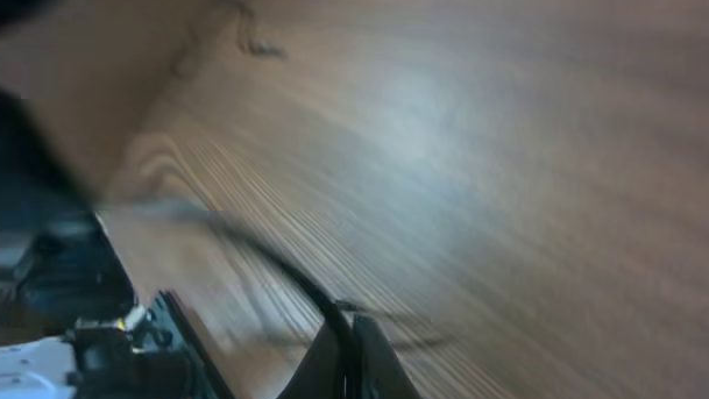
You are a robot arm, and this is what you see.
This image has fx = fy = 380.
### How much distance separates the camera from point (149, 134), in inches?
30.5 inches

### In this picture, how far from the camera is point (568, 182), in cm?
32.7 centimetres

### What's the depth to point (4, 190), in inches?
5.9 inches

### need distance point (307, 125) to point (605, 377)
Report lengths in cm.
42.3 centimetres

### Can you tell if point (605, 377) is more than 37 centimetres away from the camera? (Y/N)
N

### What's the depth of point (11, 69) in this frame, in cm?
63.9 centimetres

